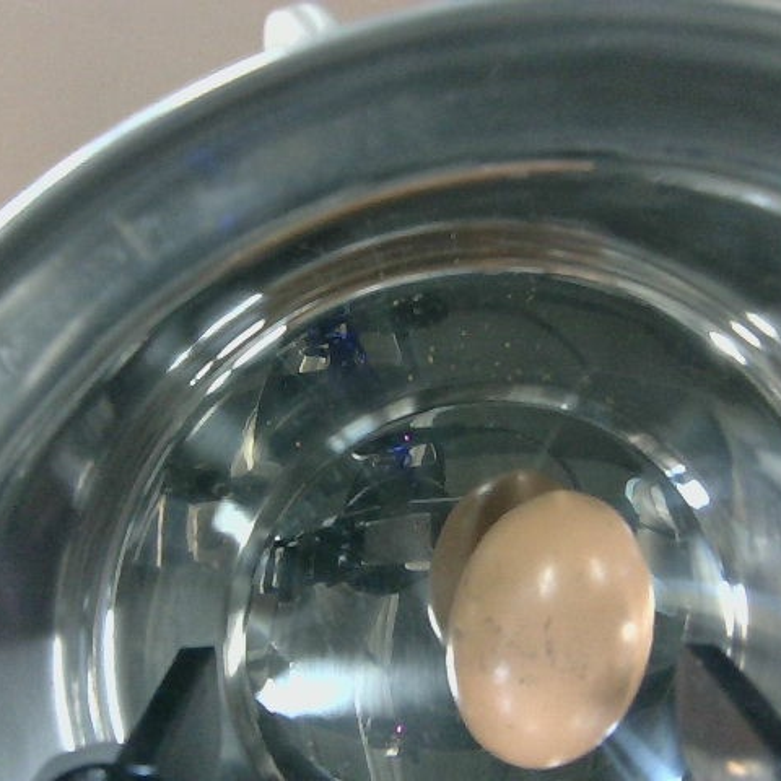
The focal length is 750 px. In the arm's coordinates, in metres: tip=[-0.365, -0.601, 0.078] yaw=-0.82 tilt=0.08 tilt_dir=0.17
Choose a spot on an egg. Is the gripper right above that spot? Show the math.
Egg: pixel (552, 617)
Where the gripper would land: (443, 663)
Gap right in the picture ≈ 0.019 m
Gap up in the picture ≈ 0.013 m
Picture right, in the arm's axes = (cos(yaw), sin(yaw)) = (cos(-0.82), sin(-0.82)) = (0.682, -0.731)
Picture up, in the arm's axes = (-sin(yaw), cos(yaw)) = (0.731, 0.682)
Move = gap right × picture right + gap up × picture up = 0.019 × (0.682, -0.731) + 0.013 × (0.731, 0.682) = (0.022, -0.005) m
Target = tip + move = (-0.365, -0.601) + (0.022, -0.005) = (-0.343, -0.606) m
Length of the move = √(0.022² + (-0.005)²) = 0.023 m
Lined up (within 0.02 m)? 0.023 ≥ 0.02, so no
